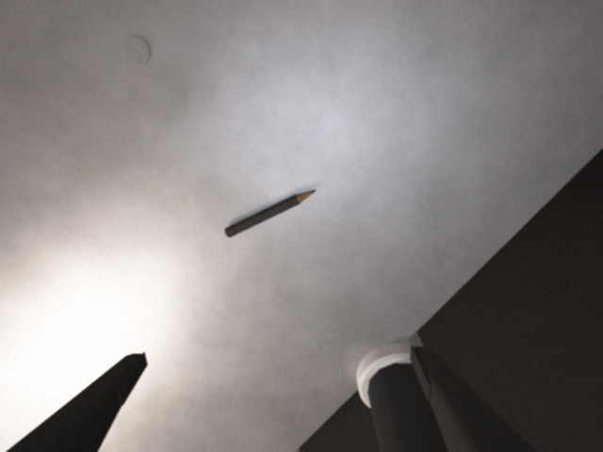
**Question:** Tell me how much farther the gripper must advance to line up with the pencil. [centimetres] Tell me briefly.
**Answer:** 22.1 cm from the fingertips.

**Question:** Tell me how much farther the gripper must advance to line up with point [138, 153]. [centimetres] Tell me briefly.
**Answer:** 23.1 cm from the fingertips.

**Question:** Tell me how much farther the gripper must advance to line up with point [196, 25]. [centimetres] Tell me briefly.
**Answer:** 23.0 cm from the fingertips.

